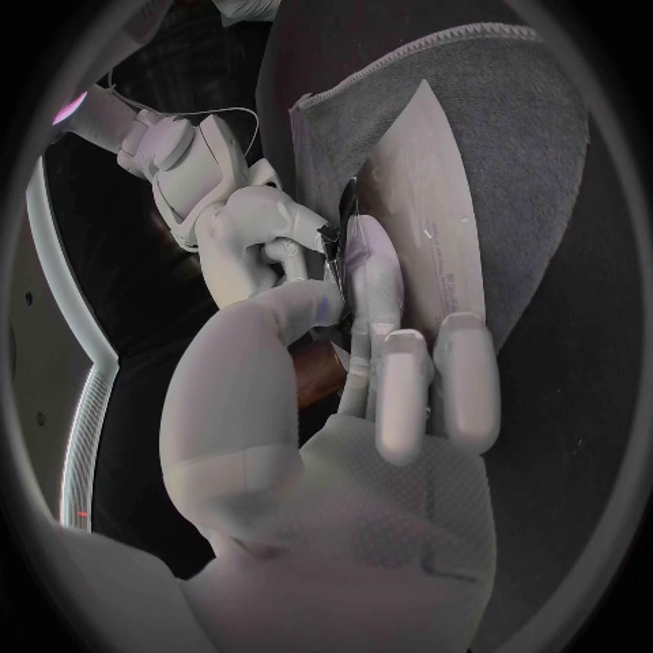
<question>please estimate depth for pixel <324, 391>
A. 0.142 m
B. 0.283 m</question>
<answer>B</answer>
